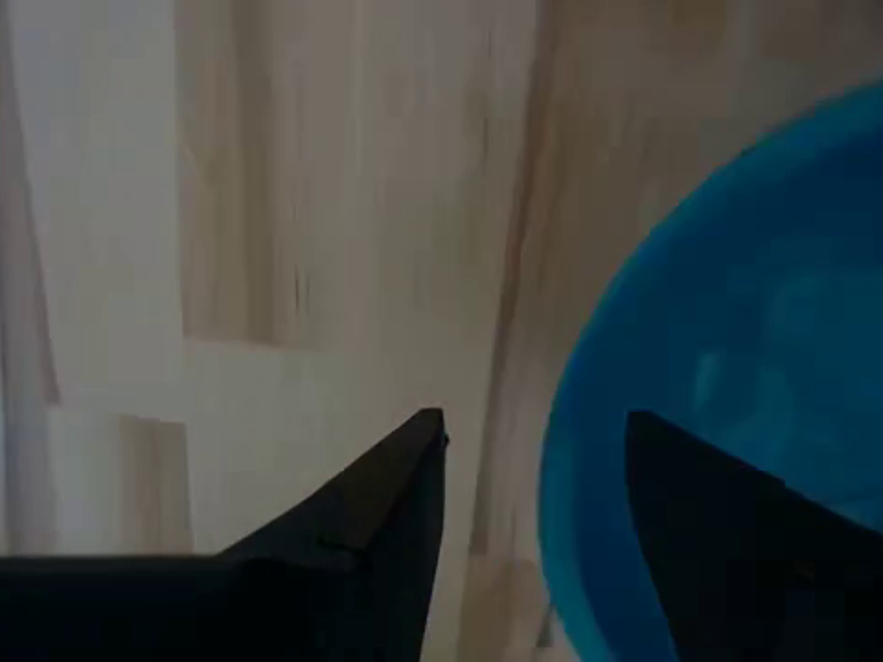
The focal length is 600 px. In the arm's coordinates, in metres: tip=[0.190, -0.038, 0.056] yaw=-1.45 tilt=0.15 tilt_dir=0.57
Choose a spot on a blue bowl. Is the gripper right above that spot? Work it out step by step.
Blue bowl: at (836, 320)
Where the gripper would land: (549, 417)
Gap right in the picture ~ 0.065 m
Gap up in the picture ~ 0.016 m
Picture right, in the arm's axes = (cos(yaw), sin(yaw)) = (cos(-1.45), sin(-1.45)) = (0.121, -0.993)
Picture up, in the arm's axes = (-sin(yaw), cos(yaw)) = (0.993, 0.121)
Move = gap right * picture right + gap up * picture up = 0.065 * (0.121, -0.993) + 0.016 * (0.993, 0.121) = (0.024, -0.063) m
New position = tip + move = (0.190, -0.038) + (0.024, -0.063) = (0.214, -0.101) m
Length of the move = sqrt(0.024**2 + (-0.063)**2) = 0.067 m
Lined up (within 0.02 m)? 0.067 >= 0.02, so no
